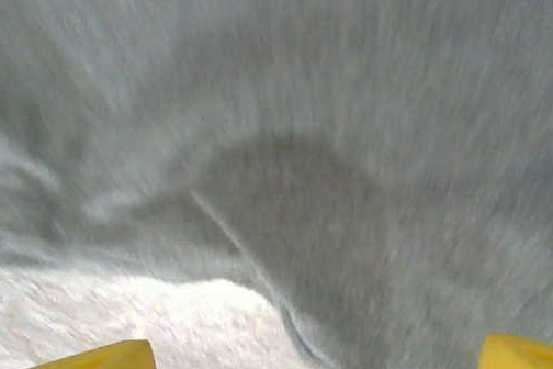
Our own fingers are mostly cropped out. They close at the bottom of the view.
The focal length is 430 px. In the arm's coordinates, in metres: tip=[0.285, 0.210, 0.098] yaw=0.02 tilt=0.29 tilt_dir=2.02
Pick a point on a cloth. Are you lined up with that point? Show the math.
Cloth: at (345, 208)
Where the gripper would land: (338, 261)
Gap right in the image ≈ 0.002 m
Gap up in the image ≈ 0.019 m
Image right, in the arm's axes = (cos(yaw), sin(yaw)) = (cos(0.02), sin(0.02)) = (1.000, 0.020)
Image up, in the arm's axes = (-sin(yaw), cos(yaw)) = (-0.020, 1.000)
Move = gap right × image right + gap up × image up = 0.002 × (1.000, 0.020) + 0.019 × (-0.020, 1.000) = (0.002, 0.019) m
Target = tip + move = (0.285, 0.210) + (0.002, 0.019) = (0.287, 0.229) m
Length of the move = √(0.002² + 0.019²) = 0.019 m
Lined up (within 0.02 m)? 0.019 < 0.02, so yes
